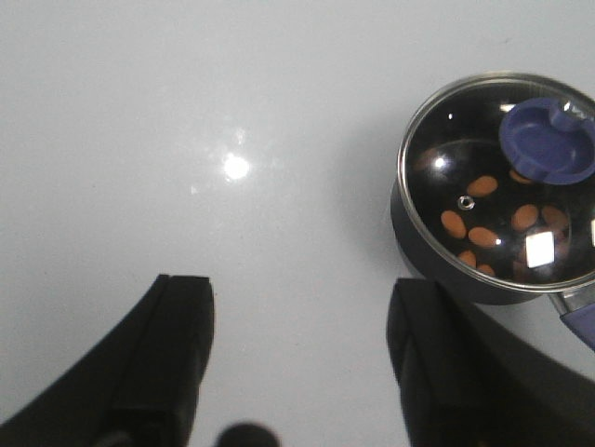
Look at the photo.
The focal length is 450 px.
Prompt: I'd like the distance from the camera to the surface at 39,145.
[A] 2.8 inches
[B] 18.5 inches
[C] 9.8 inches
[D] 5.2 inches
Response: B

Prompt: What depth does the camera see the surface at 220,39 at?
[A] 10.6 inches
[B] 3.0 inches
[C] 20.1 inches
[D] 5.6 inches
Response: C

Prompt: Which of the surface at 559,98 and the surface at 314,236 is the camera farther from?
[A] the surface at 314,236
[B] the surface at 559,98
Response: A

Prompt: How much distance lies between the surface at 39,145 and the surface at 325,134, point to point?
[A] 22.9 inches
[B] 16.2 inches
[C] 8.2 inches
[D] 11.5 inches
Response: D

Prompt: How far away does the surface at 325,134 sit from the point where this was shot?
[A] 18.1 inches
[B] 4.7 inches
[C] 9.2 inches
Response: A

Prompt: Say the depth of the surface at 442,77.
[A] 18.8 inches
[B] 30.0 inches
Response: A

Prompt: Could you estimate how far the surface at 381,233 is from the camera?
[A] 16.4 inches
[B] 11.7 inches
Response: A

